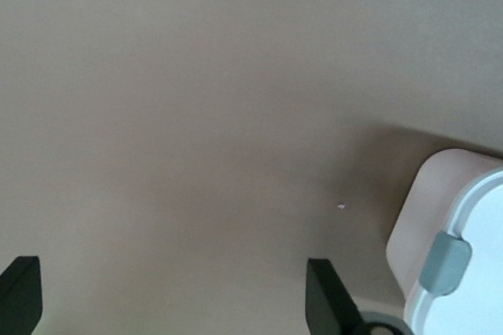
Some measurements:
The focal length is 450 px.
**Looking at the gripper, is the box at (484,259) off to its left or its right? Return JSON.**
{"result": "right"}

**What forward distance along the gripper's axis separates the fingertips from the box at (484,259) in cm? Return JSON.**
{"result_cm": 28.6}

